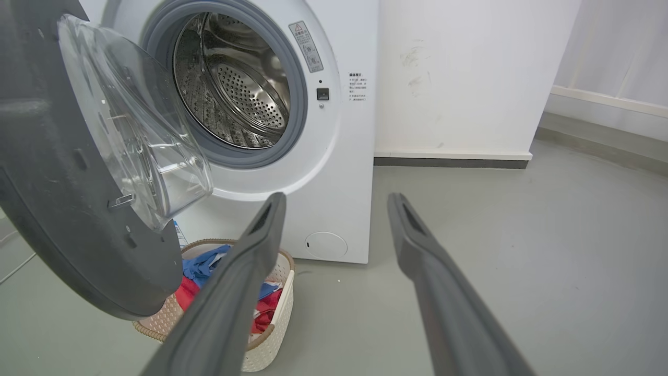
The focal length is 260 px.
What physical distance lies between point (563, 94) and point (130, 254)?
1.829 m

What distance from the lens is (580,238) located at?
0.767m

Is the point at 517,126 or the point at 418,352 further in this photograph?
the point at 517,126

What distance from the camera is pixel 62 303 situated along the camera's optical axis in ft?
2.233

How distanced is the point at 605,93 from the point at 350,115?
1.588m

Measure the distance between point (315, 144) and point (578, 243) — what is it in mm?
854

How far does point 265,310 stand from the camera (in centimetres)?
54.2

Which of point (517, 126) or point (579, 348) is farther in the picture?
point (517, 126)

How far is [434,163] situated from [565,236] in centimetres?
52.4

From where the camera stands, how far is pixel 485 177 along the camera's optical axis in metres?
1.074

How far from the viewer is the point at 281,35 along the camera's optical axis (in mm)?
433

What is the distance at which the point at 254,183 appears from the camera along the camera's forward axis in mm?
616

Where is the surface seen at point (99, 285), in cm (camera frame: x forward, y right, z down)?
(20.9, -19.4, 8.4)

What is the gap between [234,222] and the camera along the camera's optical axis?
683 mm

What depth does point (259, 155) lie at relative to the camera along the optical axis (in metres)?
0.574

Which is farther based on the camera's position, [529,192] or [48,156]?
[529,192]

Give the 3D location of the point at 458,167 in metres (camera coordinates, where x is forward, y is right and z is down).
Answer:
(1.144, 0.570, -0.078)
